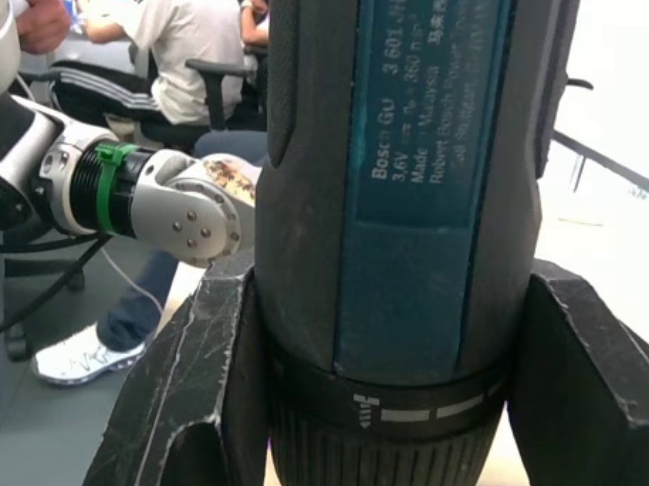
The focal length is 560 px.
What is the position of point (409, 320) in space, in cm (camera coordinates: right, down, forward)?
(1.0, 0.9, 6.7)

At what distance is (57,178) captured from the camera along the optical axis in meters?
0.327

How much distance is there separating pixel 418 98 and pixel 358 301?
2.5 centimetres

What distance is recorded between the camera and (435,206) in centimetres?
6.2

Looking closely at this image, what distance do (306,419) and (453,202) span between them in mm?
38

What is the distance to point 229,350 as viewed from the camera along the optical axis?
0.065m

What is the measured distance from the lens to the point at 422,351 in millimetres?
69

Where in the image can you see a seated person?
(181, 22)

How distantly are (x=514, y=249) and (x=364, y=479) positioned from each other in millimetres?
39

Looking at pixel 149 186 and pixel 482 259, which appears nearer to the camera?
pixel 482 259

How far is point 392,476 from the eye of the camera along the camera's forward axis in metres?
0.079

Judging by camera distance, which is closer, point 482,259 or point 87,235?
point 482,259

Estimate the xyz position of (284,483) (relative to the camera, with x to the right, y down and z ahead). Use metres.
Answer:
(-0.006, 0.038, 0.093)

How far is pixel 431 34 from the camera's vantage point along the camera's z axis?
5.6 cm

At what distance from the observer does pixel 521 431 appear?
0.081 m

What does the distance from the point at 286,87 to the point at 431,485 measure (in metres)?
0.059

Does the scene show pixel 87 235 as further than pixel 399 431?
Yes

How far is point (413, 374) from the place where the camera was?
0.071m
